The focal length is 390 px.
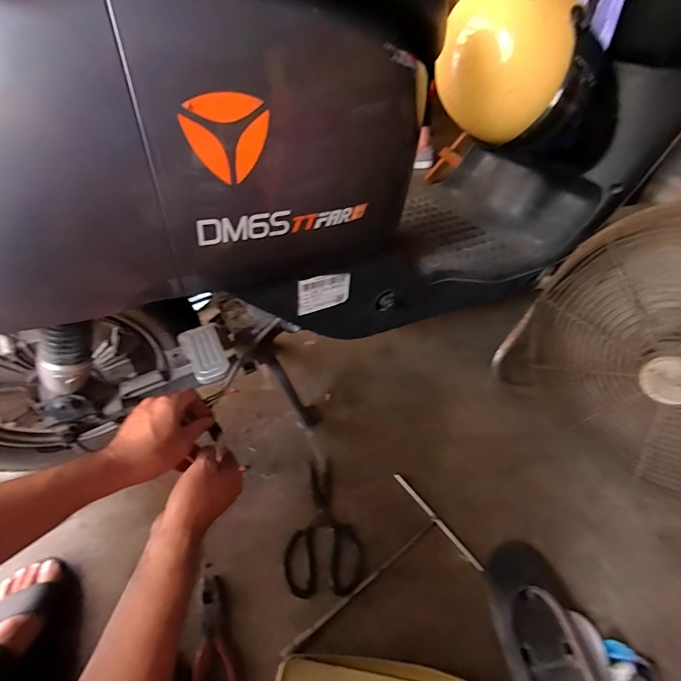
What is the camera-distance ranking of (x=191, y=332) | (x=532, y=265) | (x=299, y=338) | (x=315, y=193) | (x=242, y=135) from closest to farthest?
1. (x=242, y=135)
2. (x=191, y=332)
3. (x=315, y=193)
4. (x=532, y=265)
5. (x=299, y=338)

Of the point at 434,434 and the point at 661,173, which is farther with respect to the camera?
the point at 661,173

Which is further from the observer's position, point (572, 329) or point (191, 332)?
point (572, 329)

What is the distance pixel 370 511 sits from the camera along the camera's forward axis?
0.680 meters

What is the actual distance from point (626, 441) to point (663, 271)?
271mm

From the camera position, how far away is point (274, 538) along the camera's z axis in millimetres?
643

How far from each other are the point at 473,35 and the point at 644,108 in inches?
13.00

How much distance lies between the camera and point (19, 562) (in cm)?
62.2

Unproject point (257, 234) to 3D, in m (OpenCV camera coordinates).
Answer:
(-0.087, -0.111, 0.409)

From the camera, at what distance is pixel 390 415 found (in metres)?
0.826

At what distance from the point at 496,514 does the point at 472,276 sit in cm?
41.9

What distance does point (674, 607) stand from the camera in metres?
0.607

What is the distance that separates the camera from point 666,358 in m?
0.544

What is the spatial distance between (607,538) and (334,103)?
83.3cm

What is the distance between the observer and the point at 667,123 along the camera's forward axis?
26.82 inches

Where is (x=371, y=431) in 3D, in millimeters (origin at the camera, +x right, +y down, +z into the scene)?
(63, 186, 802)

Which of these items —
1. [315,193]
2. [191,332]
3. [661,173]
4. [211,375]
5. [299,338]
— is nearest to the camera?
[211,375]

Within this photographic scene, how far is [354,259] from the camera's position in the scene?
1.790 ft

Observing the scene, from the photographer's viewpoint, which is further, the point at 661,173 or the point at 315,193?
the point at 661,173

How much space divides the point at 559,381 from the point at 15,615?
0.973 metres

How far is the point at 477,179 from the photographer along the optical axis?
943mm

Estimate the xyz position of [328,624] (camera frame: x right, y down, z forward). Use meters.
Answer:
(-0.017, 0.411, 0.566)

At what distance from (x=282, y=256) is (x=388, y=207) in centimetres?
16.9
